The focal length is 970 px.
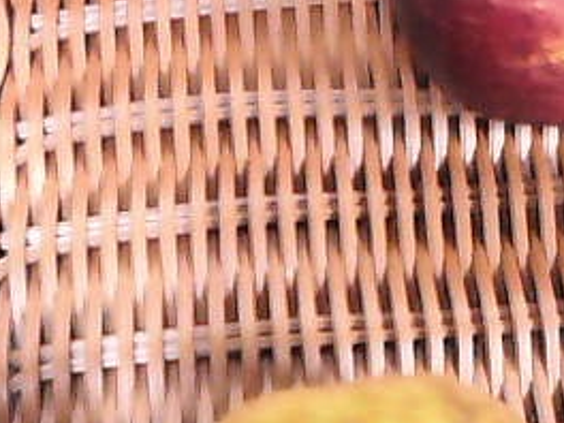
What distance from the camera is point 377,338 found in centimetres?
16.8

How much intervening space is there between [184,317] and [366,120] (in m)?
0.051

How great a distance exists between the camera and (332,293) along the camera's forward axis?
172 mm

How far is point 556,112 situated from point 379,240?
39 mm

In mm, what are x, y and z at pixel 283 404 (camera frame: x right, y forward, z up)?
(0, 119, -24)

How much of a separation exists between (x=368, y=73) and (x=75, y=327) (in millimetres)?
73

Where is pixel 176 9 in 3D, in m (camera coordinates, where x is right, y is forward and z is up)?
(-0.020, 0.194, 0.038)

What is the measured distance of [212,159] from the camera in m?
0.182

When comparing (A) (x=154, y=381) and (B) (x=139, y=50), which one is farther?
(B) (x=139, y=50)

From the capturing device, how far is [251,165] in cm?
18.1

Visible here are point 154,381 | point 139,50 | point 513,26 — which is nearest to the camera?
point 513,26

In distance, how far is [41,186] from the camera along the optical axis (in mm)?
180

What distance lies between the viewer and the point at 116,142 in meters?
0.184

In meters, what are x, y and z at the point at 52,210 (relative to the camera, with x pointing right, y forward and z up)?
(-0.041, 0.178, 0.000)

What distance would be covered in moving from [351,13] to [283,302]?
60mm

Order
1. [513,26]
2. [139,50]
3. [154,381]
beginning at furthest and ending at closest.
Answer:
[139,50] → [154,381] → [513,26]

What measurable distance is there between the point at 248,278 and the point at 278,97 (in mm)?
36

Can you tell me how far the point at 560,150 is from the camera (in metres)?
0.182

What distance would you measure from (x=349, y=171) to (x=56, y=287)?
0.185ft

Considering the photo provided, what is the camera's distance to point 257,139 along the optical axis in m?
0.183

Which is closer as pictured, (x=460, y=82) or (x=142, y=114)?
(x=460, y=82)

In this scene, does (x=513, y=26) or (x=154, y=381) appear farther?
(x=154, y=381)

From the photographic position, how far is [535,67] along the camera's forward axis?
0.147m
